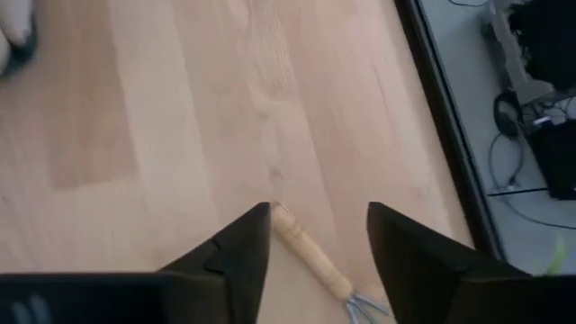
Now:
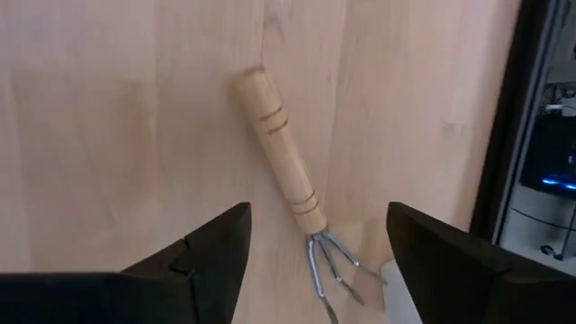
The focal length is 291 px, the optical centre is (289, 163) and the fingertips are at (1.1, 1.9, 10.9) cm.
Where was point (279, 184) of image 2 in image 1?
[310, 267]
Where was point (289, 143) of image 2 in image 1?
[308, 240]
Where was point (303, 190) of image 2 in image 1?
[328, 267]
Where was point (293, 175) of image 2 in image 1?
[318, 259]
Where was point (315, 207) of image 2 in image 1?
[340, 277]
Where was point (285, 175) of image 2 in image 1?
[312, 260]
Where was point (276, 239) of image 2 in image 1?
[322, 310]
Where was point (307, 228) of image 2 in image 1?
[340, 294]
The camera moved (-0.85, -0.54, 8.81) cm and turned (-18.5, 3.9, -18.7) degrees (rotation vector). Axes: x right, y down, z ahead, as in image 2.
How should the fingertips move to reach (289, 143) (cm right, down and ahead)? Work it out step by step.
Same point in image 1: (308, 240)
Lens distortion: small, but the shift is too small to rely on once the turn is undone
Depth by eye ≈ 14.4 cm
Right of the camera = (x - centre x) * depth / focal length = (289 - 289) * 14.4 / 291 = 0.0 cm
Down from the camera = (y - centre y) * depth / focal length = (143 - 163) * 14.4 / 291 = -1.0 cm
Offset = (right, down, depth) - fingertips = (0.0, -1.0, 14.4) - (1.1, 1.9, 10.9) = (-1.1, -2.9, 3.5) cm
If I closed now, would that point be between the fingertips? no
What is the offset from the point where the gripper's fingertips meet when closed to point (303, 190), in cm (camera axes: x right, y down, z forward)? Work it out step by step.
Same point in image 1: (328, 267)
Lens distortion: small
Corrected for the turn = (328, 267) rotated by (18.5, -3.9, 18.7) degrees = (288, 174)
Disparity in y = 174 - 190 = -16 px
Pixels from centre = 174 - 163 = 11 px
Depth = (focal length * move down - pixels from centre * move ahead) / disparity = (291 * (-0.54) - 11 * 8.81) / (-16) = (-157.14 - 96.91) / (-16) = -254.05 / (-16) = 15.9 cm
Right of the camera = (x - centre x) * depth / focal length = (303 - 289) * 15.9 / 291 = 0.8 cm
Down from the camera = (y - centre y) * depth / focal length = (190 - 163) * 15.9 / 291 = 1.5 cm
Offset = (right, down, depth) - fingertips = (0.8, 1.5, 15.9) - (1.1, 1.9, 10.9) = (-0.3, -0.4, 5.0) cm
If I closed now, would that point be between the fingertips? no
